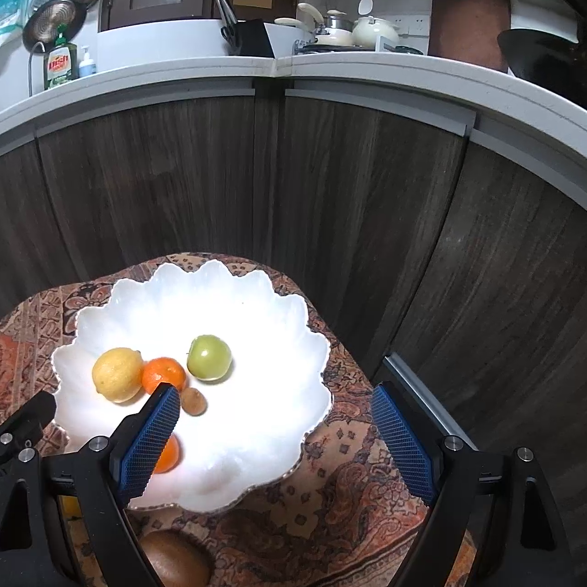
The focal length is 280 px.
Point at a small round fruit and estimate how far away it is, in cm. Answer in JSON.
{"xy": [208, 359], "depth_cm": 26.9}
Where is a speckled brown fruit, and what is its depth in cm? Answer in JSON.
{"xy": [193, 402], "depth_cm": 25.6}
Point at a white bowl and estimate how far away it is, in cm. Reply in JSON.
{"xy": [272, 400], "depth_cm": 27.4}
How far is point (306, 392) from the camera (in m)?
0.25
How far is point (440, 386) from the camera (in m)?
0.32
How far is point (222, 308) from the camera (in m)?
0.34
